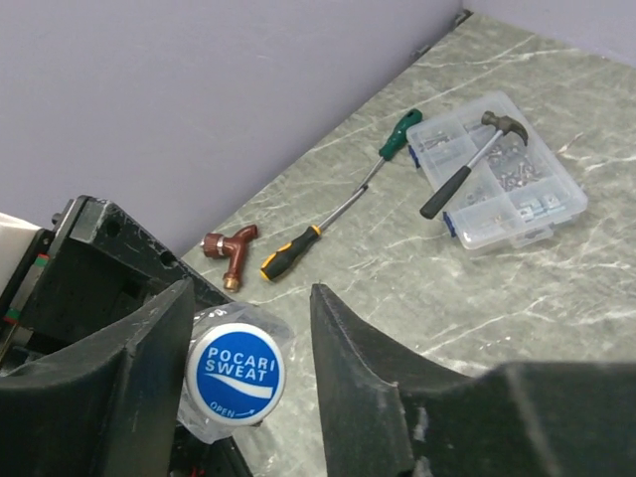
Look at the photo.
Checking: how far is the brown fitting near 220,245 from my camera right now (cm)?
65.3 cm
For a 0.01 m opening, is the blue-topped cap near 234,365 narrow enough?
no
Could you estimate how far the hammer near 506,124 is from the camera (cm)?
52.5 cm
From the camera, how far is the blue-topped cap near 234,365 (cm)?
12.9 cm
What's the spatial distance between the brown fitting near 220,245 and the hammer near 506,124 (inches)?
16.3 in
